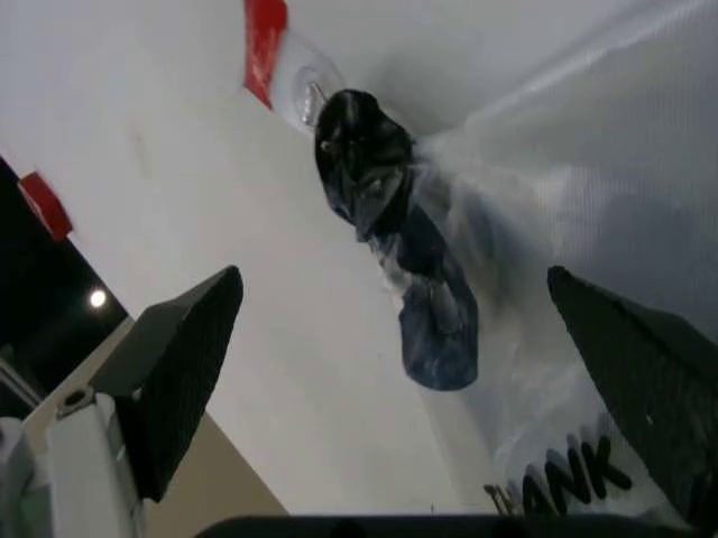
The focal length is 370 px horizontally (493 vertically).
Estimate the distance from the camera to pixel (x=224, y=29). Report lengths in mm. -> 244
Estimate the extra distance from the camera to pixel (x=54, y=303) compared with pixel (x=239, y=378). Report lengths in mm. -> 3035
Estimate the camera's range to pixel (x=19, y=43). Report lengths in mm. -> 492
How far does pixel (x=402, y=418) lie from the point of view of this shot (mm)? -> 329
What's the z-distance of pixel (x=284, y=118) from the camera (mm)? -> 235
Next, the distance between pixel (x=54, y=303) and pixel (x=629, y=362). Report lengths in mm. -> 4686
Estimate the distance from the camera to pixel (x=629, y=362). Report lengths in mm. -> 88
